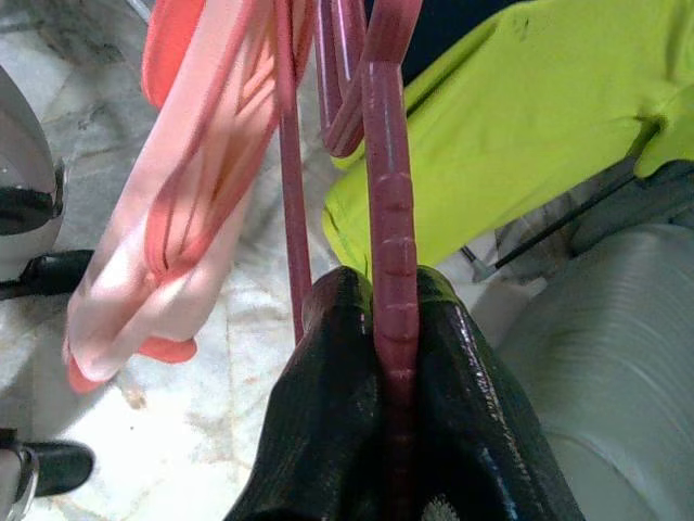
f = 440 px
Range to point 662,446?
1: 545 mm
2: 814 mm
1
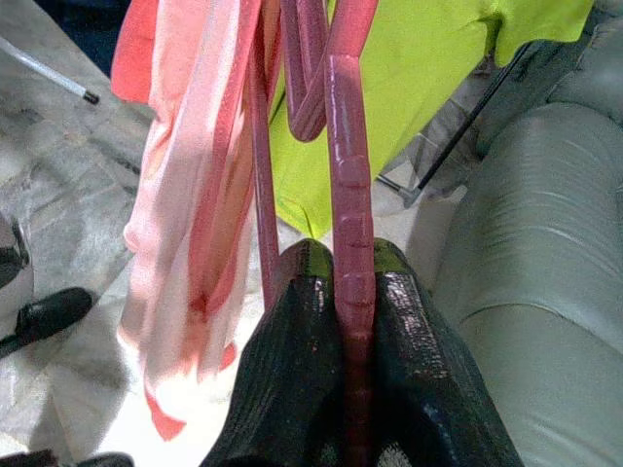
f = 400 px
Range to point 207,161?
1: 355 mm
2: 172 mm
3: 1517 mm
4: 734 mm
2
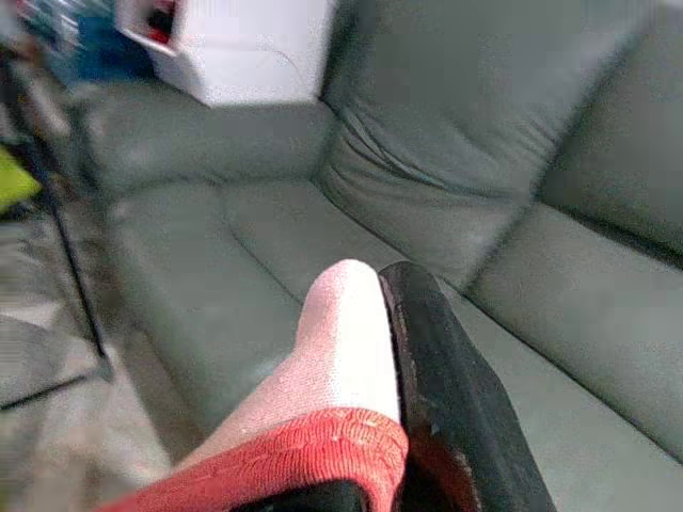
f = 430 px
Range to point 606,463?
1: 54 mm
2: 259 mm
3: 118 mm
4: 569 mm
4
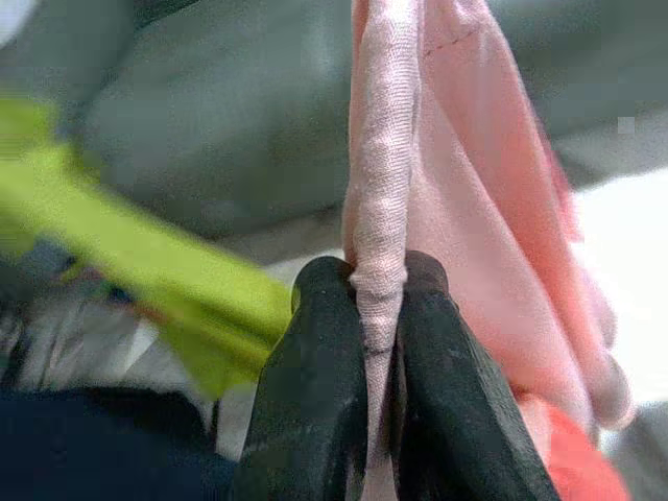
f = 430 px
Range to point 390,321?
1: 114 mm
2: 41 mm
3: 25 mm
4: 69 mm
4
